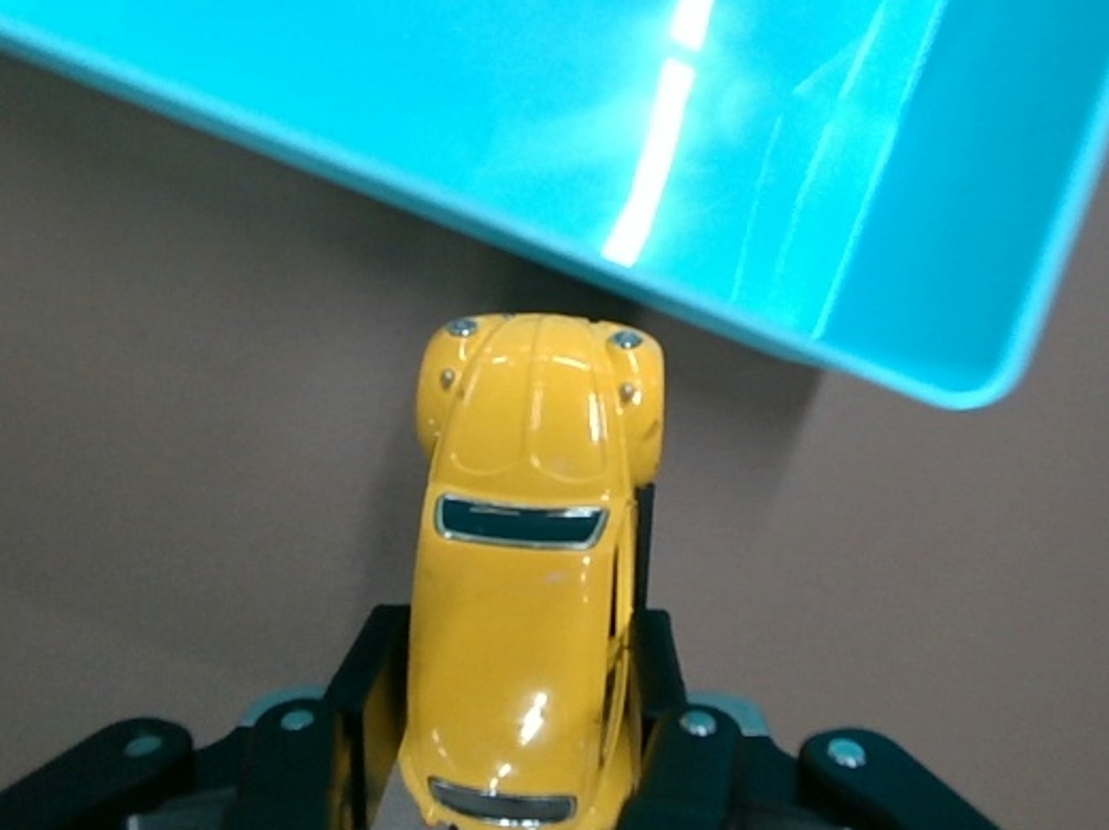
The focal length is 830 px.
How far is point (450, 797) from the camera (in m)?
0.142
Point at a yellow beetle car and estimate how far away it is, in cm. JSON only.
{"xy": [537, 405], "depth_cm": 14.7}
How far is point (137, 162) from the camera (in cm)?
26.6
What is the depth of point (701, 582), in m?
0.285
